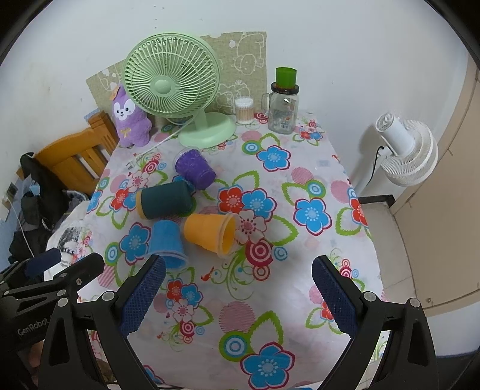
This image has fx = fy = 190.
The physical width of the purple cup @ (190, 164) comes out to 0.060 metres.
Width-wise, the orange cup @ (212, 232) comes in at 0.059 metres.
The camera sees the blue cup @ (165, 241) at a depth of 0.277 metres.
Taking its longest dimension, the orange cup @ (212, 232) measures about 0.089 metres.
